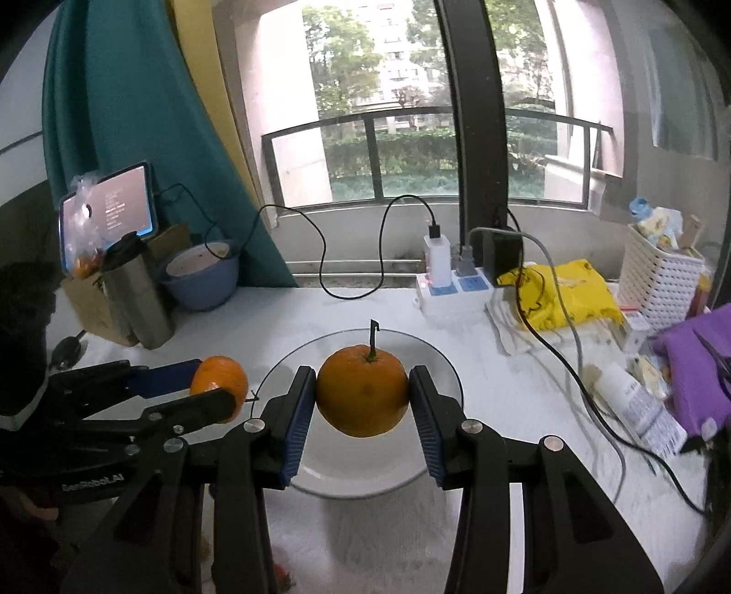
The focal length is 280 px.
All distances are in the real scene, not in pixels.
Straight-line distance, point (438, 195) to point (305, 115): 106.0 centimeters.
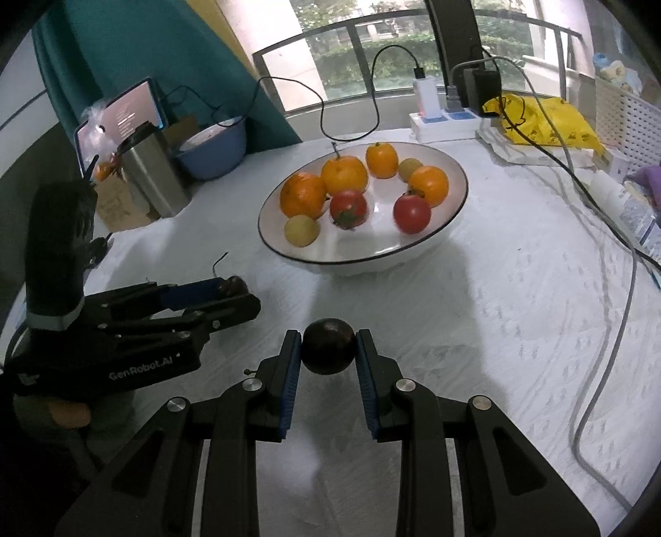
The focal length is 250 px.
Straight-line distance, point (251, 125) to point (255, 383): 45.7 centimeters.
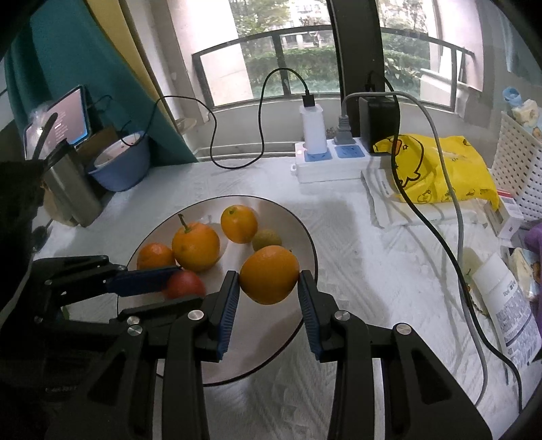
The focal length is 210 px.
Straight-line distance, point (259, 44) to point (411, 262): 187.6 centimeters.
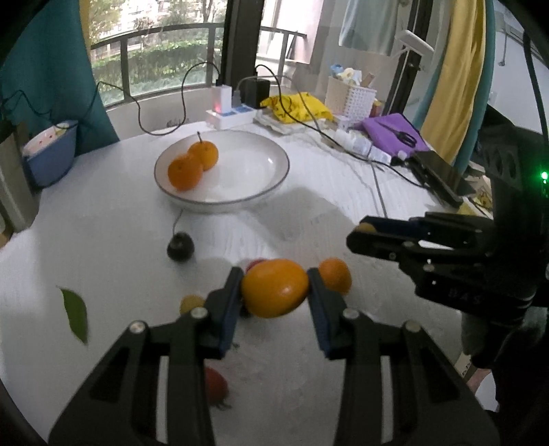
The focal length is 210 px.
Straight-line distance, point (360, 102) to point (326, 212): 35.7 centimeters.
